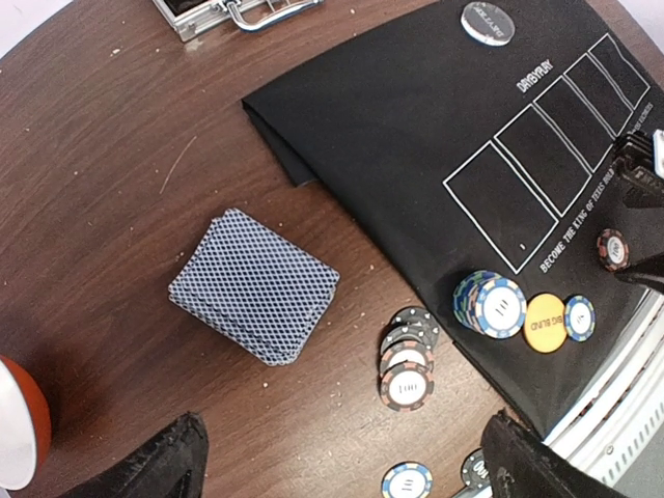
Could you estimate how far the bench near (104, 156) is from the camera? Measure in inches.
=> 9.9in
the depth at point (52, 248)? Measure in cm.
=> 23.5cm
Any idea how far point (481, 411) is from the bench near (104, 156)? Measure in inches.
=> 15.1in
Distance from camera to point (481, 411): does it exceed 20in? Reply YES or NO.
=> NO
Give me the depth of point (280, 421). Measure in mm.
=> 231mm
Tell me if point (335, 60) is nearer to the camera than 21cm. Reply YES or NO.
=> NO
